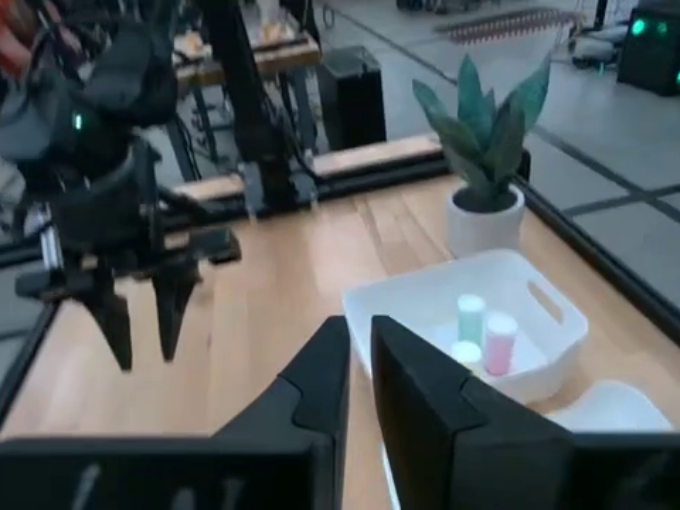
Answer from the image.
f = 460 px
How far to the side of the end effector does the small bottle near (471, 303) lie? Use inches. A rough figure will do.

My estimate is 5 in to the right.

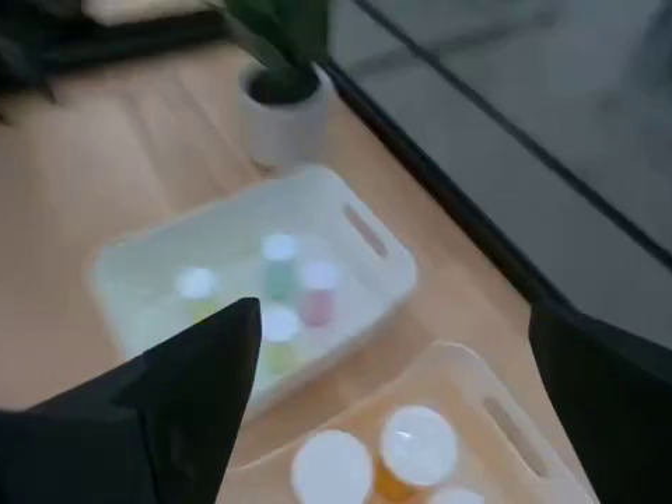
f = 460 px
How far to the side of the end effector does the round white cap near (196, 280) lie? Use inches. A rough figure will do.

My estimate is 5 in to the left.

